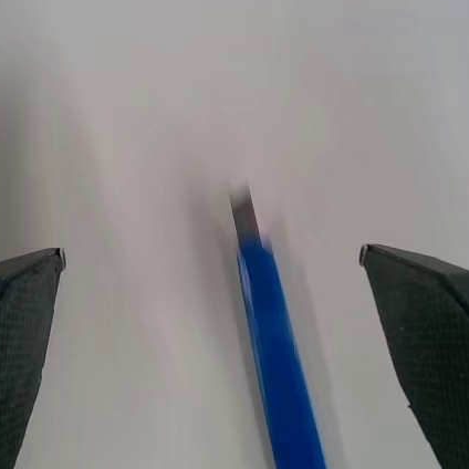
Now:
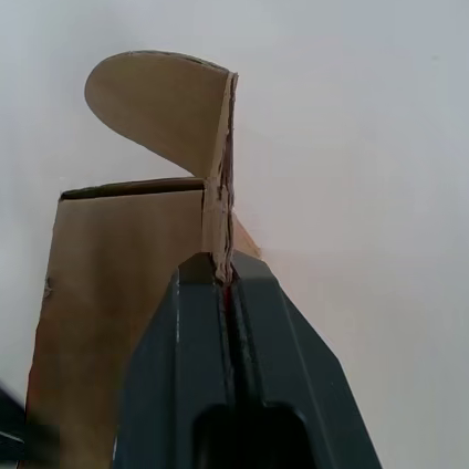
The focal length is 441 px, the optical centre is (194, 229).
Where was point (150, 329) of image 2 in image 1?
on the gripper
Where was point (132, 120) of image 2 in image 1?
out of view
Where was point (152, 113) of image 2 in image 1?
out of view
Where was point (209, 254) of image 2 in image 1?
on the gripper
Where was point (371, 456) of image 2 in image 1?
on the gripper
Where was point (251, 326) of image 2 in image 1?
on the gripper
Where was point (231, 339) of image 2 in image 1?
on the gripper
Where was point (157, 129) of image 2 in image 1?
out of view
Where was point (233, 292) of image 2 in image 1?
on the gripper
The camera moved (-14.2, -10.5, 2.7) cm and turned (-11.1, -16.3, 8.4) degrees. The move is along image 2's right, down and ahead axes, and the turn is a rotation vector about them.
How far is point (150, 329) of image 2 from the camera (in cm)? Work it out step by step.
Match in image 1: it moves with the camera, so can't triangulate
Depth: about 6.8 cm
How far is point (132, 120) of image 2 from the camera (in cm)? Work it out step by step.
Match in image 1: out of view, so can't triangulate
Depth: about 11.7 cm
